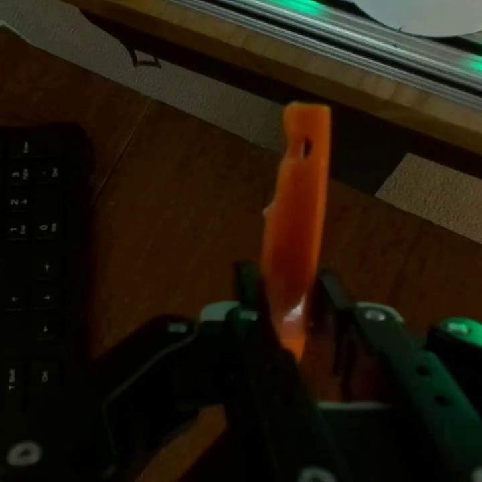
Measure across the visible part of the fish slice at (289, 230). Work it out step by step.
Actual span ~ 1.9 cm
Edges: (264, 227), (323, 234)
Span in pixels = sqrt((323 - 264)**2 + (234 - 227)**2) = 59 px
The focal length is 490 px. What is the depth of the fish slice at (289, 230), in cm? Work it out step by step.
Distance = focal length * actual span / span in pixels = 490 * 1.9 / 59 = 15.8 cm
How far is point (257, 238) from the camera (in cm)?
31.7
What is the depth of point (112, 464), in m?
0.086
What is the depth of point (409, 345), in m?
0.110
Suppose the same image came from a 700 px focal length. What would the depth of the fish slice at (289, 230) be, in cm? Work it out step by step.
Distance = focal length * actual span / span in pixels = 700 * 1.9 / 59 = 22.5 cm
